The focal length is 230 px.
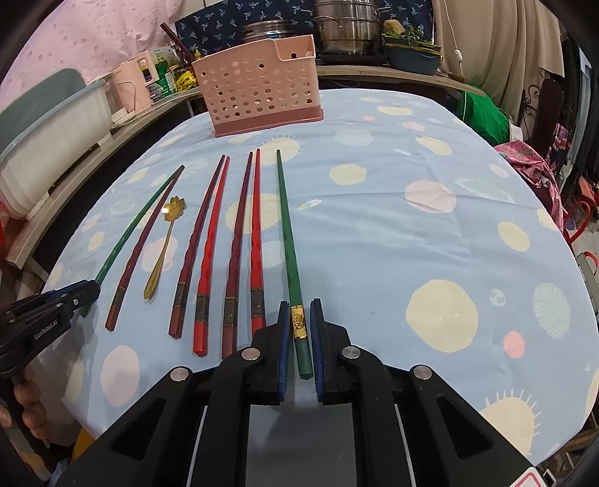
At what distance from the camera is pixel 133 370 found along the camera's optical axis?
0.113 m

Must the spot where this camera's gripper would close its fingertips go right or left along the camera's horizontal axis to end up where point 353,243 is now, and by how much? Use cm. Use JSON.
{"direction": "right", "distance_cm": 3.5}

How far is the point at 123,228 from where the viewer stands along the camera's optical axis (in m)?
0.221

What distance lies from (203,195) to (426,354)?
0.790ft

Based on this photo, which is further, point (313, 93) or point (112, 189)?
point (112, 189)

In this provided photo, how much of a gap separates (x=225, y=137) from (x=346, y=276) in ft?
1.030

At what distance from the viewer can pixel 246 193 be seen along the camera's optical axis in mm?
212

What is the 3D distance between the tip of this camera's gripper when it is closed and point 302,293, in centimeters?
1.4

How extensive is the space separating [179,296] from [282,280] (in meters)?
0.074

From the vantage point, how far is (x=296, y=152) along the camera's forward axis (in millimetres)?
251

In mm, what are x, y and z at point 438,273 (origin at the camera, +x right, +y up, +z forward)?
(88, -14, 130)

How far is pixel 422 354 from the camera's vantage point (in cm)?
10.2

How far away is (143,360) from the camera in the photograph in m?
0.118

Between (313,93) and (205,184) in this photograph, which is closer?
(205,184)

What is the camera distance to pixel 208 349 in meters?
0.121

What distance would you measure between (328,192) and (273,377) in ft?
0.528

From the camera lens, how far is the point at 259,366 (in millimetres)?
70

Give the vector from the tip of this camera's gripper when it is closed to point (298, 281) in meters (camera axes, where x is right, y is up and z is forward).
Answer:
(-0.002, 0.018, 0.012)

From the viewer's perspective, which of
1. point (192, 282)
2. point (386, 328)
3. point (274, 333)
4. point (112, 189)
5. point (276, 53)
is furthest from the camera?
point (112, 189)

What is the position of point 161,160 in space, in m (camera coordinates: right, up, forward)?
(-0.244, 0.160, 0.332)

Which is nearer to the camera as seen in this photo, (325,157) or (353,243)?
(353,243)

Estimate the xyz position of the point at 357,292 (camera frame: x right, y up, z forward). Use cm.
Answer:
(3.3, -2.4, 13.2)

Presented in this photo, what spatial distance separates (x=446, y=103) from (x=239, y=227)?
1.052m

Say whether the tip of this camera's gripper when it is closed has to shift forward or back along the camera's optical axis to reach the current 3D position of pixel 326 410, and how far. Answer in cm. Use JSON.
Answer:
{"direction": "back", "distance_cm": 3.6}

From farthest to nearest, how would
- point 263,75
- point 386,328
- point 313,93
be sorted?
point 313,93, point 263,75, point 386,328

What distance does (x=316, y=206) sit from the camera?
18.5 centimetres

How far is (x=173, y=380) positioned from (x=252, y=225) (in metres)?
0.139
